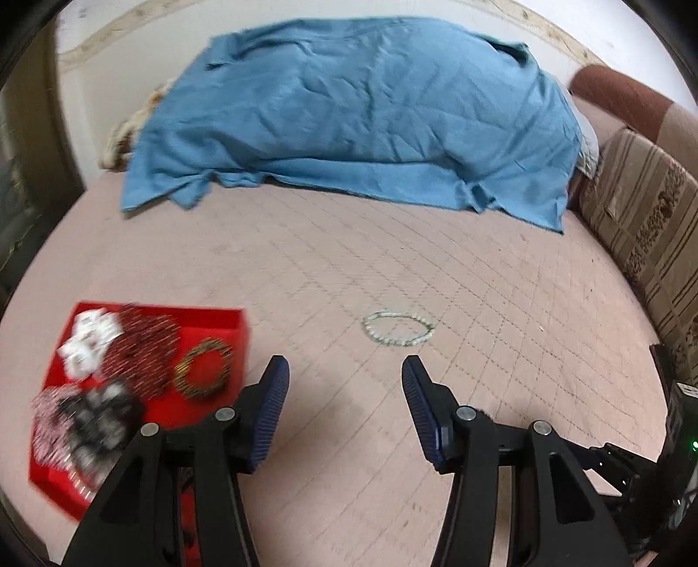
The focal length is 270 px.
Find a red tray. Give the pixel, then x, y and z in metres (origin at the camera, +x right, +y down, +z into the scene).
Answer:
(227, 315), at (-0.110, 0.021, 0.230)

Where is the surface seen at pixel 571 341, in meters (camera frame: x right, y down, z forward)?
(0.309, 0.067, 0.267)

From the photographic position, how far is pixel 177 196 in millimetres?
382

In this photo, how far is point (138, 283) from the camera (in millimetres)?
273

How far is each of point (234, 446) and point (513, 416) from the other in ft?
0.848

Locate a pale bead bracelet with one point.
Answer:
(399,328)

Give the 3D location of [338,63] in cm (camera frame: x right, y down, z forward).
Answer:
(-1.6, -45.4, 38.5)

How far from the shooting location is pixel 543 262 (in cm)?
36.4

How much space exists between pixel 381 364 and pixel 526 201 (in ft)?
1.626

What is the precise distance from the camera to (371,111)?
1.231ft

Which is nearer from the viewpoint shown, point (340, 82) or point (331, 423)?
point (331, 423)

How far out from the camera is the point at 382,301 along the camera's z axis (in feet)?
0.957

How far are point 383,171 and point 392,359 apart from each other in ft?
1.111

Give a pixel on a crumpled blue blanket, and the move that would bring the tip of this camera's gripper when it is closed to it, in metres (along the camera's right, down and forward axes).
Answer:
(358,114), offset (0.020, -0.334, 0.247)

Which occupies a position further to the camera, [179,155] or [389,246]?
[179,155]

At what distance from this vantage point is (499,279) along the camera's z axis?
13.03 inches

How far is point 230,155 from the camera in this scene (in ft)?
1.370

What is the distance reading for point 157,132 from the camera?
37.3 centimetres

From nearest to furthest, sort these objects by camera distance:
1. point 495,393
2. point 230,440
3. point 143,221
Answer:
1. point 230,440
2. point 495,393
3. point 143,221

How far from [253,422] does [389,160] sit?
472 millimetres
